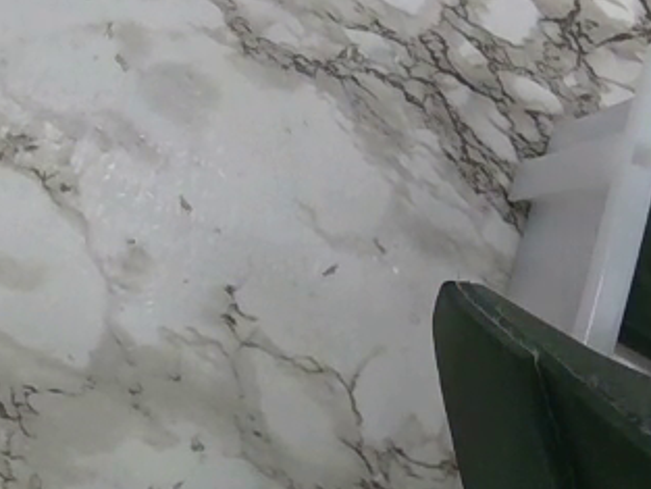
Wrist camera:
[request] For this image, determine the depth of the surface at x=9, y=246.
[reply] 29.4 cm, roughly.
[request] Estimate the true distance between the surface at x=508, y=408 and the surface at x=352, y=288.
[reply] About 20.1 cm.
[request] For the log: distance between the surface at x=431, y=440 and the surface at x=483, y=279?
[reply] It's about 5.9 cm.
